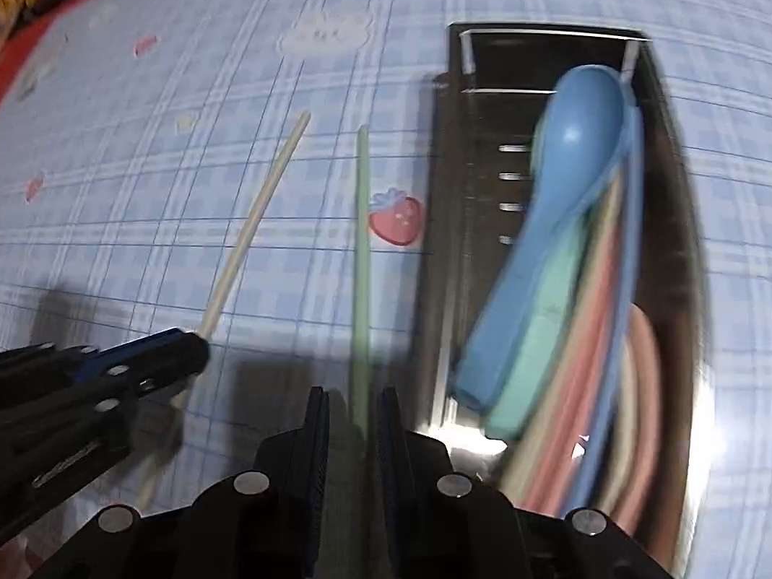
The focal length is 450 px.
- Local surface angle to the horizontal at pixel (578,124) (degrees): 22
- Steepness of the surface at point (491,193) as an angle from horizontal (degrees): 2
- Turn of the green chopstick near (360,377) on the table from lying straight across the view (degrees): 90
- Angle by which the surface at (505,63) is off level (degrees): 90
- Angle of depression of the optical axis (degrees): 68
